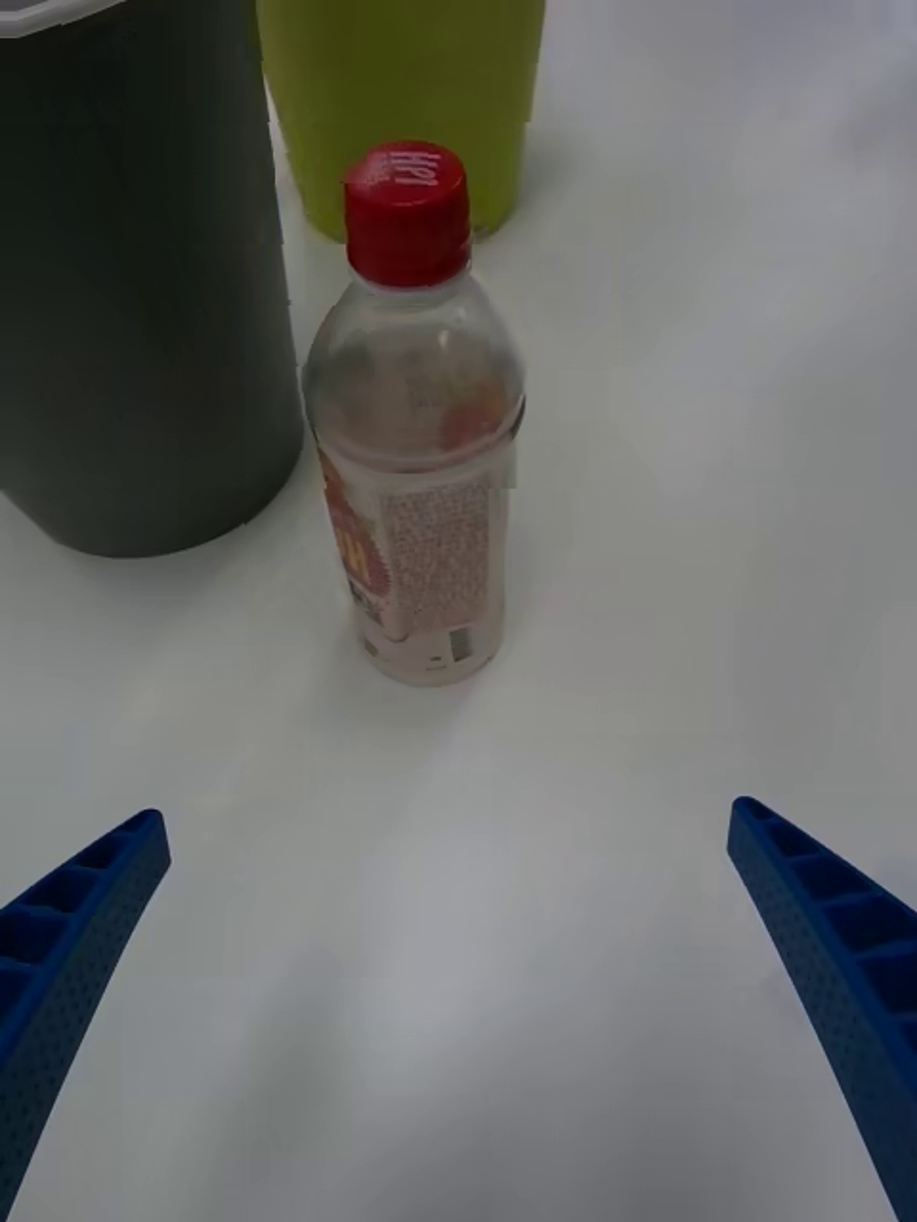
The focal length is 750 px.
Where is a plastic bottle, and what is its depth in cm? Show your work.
Pixel: (415, 424)
Edges: (306, 414), (522, 414)
Size in the image = 522 - 306 = 216 px
Physical size: about 6.5 cm
Distance from the camera = focal length * physical size / size in the image = 750 * 6.5 / 216 = 22.6 cm
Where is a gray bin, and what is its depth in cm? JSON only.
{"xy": [125, 287], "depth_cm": 25.4}
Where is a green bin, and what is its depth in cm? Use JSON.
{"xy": [400, 88], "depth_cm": 41.0}
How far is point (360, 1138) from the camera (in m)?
0.25
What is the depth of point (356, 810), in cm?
30.9
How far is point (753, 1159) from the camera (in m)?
0.25
